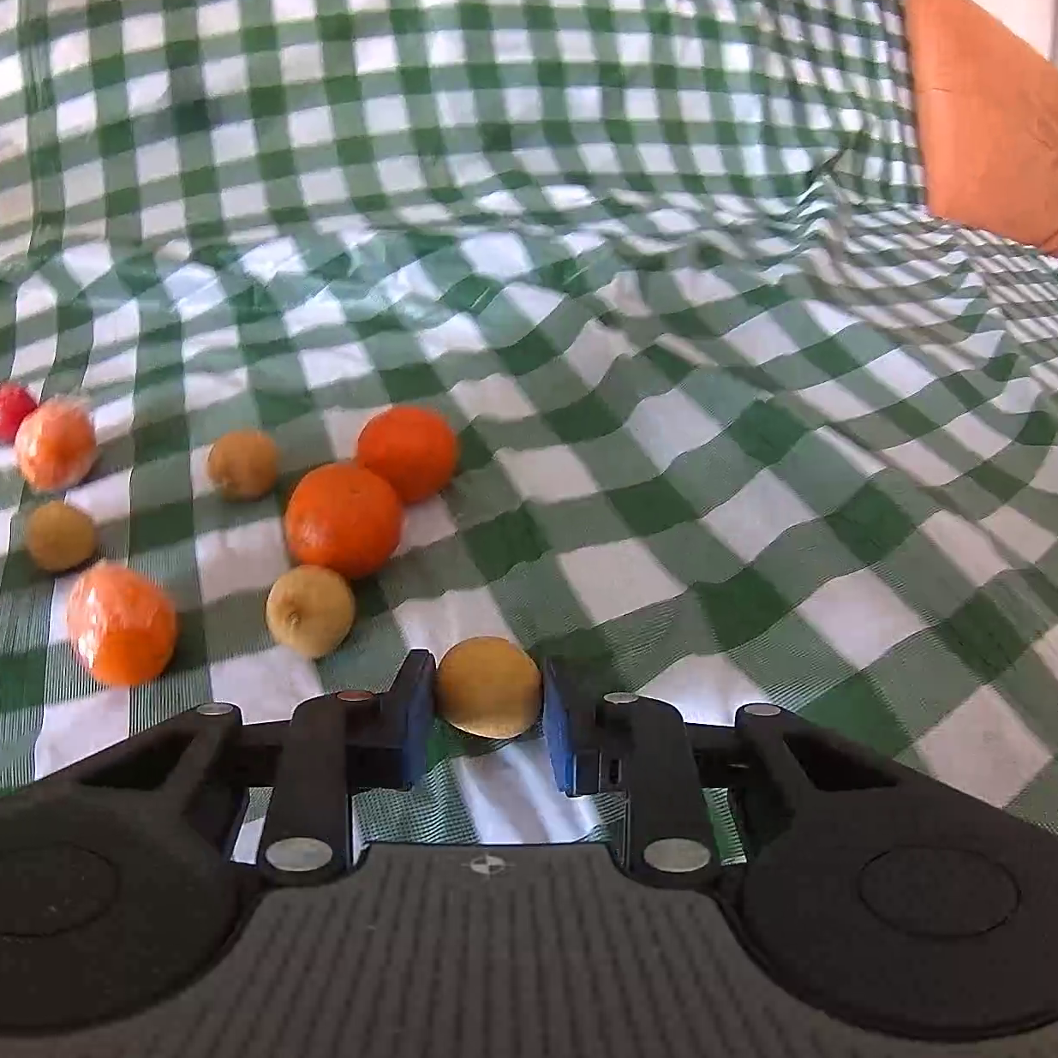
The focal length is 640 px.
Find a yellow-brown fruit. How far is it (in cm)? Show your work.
Location: (487, 686)
Edge pixels: (485, 739), (493, 636)
Span in pixels = sqrt((493 - 485)^2 + (739 - 636)^2) = 103 px
True span ≈ 2.2 cm
Distance = focal length * true span / span in pixels = 640 * 2.2 / 103 = 13.7 cm
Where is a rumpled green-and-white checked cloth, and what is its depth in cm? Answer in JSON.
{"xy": [667, 373], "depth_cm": 26.6}
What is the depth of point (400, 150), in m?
0.45
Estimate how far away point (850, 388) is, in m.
0.29
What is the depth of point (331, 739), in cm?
8.3
